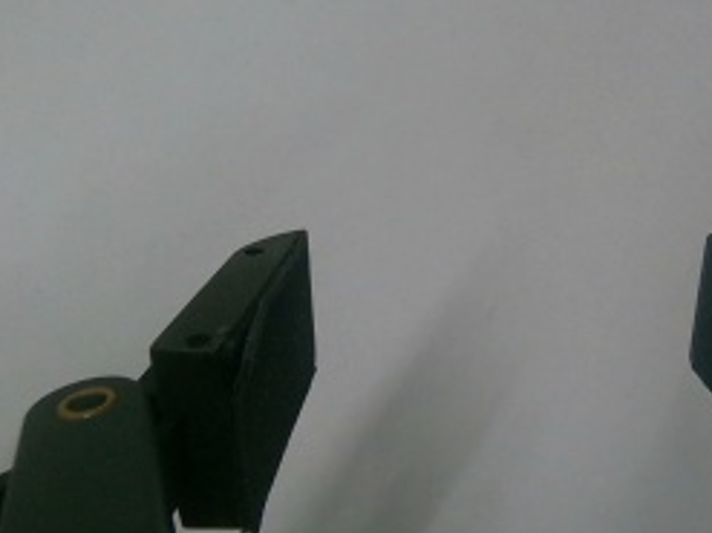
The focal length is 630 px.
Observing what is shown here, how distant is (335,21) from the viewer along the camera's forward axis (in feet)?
0.705

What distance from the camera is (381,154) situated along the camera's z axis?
0.610ft

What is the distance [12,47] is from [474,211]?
0.151m

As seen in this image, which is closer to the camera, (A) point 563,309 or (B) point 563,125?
(A) point 563,309

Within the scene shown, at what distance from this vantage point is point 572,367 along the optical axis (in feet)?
0.494

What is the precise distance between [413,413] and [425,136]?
0.086 metres

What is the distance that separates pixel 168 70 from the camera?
0.202 metres

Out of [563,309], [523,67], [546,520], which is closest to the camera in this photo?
[546,520]

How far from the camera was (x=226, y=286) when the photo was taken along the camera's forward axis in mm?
84

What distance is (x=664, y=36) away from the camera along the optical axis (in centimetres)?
21.5

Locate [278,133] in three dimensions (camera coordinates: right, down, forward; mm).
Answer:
(-22, -39, 189)

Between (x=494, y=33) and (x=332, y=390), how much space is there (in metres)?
0.139

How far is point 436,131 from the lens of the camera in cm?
19.0

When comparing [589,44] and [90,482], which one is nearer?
[90,482]

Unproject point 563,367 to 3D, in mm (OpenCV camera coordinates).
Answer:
(52, 25, 151)

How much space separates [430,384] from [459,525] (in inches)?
1.28

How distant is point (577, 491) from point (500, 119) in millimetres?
113

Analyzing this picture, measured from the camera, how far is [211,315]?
0.077m

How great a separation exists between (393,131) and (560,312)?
0.245 feet

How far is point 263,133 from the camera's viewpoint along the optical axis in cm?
18.9

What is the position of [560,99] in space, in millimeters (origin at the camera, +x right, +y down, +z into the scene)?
(67, -55, 198)

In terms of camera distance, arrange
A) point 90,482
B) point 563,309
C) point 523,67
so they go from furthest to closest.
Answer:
point 523,67
point 563,309
point 90,482
